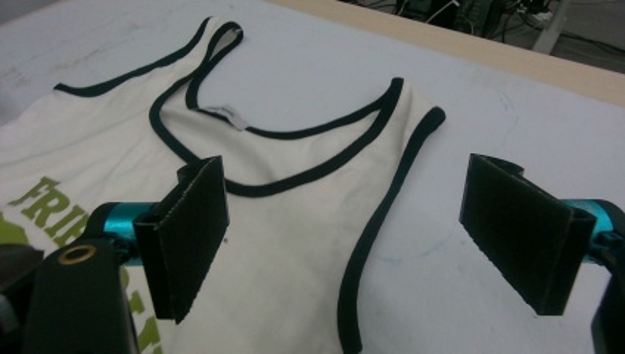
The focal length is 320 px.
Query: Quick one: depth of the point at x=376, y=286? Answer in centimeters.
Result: 16.7 centimeters
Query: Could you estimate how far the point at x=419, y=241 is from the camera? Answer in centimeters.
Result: 18.0 centimeters
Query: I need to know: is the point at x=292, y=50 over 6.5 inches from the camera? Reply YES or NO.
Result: YES
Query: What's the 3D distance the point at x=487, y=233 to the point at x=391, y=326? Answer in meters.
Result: 0.085 meters
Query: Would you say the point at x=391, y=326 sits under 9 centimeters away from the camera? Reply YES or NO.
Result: NO
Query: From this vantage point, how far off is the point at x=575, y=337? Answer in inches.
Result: 5.7 inches
